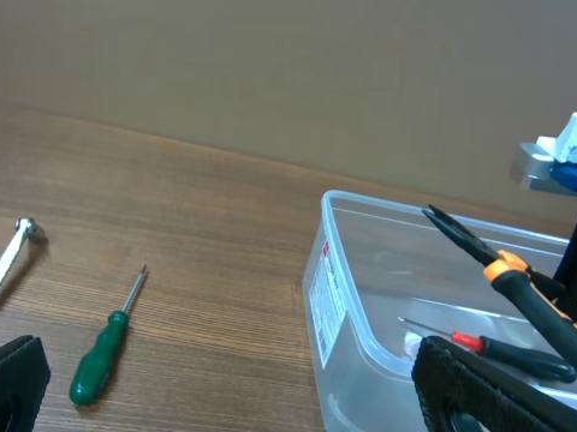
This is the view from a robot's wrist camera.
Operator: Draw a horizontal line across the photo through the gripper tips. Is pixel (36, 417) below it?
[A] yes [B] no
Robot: [A] yes
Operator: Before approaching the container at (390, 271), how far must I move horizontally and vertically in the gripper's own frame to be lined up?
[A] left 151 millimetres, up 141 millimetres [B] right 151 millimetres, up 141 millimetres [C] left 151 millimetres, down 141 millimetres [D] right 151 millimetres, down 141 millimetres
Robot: [D] right 151 millimetres, down 141 millimetres
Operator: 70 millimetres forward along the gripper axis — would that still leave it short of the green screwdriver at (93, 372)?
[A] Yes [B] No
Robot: [A] Yes
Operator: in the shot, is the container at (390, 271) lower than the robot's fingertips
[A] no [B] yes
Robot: [A] no
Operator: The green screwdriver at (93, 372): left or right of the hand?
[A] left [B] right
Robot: [A] left
